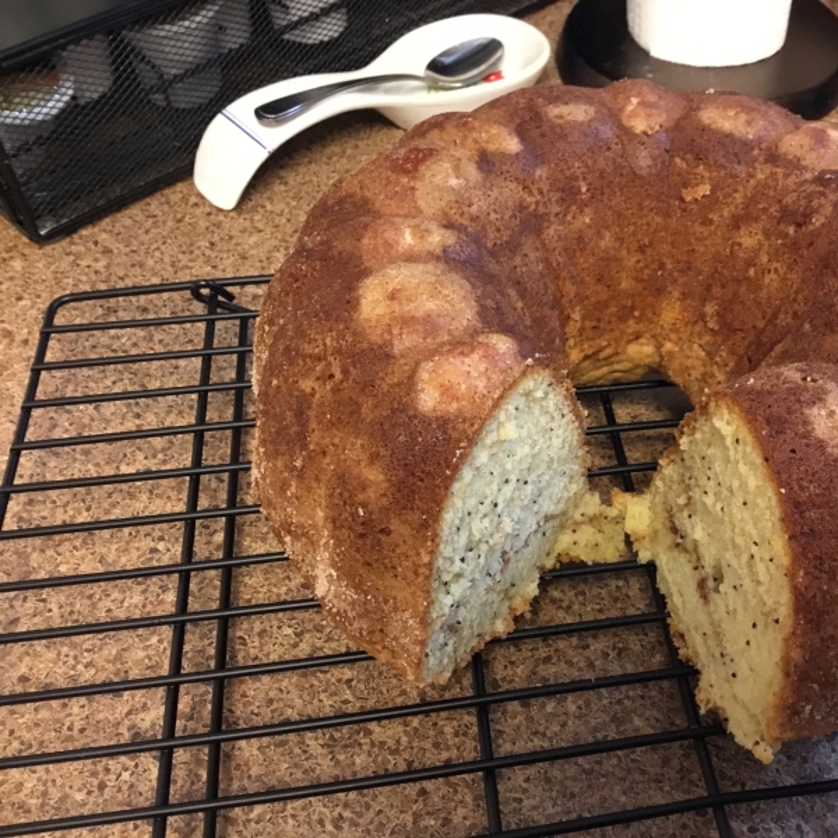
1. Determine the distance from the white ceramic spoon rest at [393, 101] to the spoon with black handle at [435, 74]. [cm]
Best guess: 3.1 cm.
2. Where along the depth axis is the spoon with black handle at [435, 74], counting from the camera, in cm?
The depth is 81.1 cm.
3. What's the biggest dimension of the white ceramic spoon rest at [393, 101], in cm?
close to 22.1 cm
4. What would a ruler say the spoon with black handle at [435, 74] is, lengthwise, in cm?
Estimated 15.5 cm.
